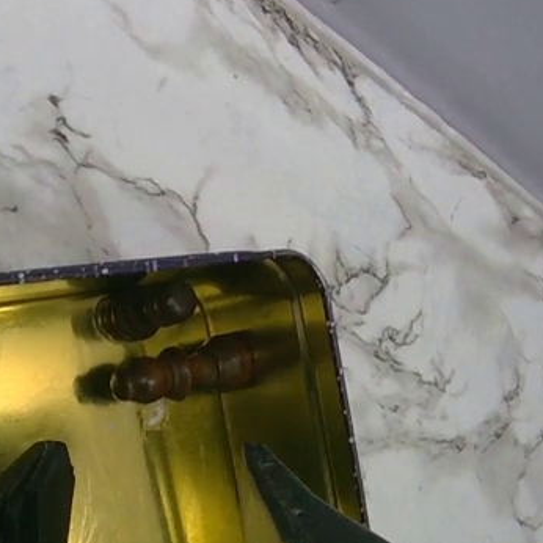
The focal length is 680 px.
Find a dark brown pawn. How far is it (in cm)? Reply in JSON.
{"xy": [215, 366], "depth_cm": 18.8}
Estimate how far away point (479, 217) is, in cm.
30.9
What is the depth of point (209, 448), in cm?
20.7
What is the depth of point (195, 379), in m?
0.187
